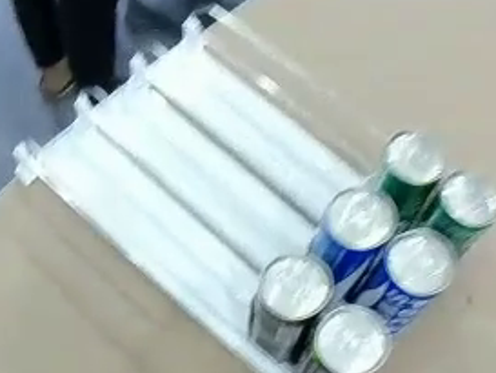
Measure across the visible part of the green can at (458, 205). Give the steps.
True size ~ 4.6 cm
Edges: (440, 190), (486, 228)
Size in pixels = sqrt((486 - 440)**2 + (228 - 190)**2) = 60 px
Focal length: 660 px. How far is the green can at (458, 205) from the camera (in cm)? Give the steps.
Depth = focal length * true size / size in pixels = 660 * 4.6 / 60 = 50.6 cm
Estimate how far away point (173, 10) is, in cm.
183.1
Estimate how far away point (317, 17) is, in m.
0.730
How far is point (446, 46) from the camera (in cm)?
74.1
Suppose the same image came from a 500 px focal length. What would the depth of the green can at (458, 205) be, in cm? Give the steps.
Depth = focal length * true size / size in pixels = 500 * 4.6 / 60 = 38.3 cm
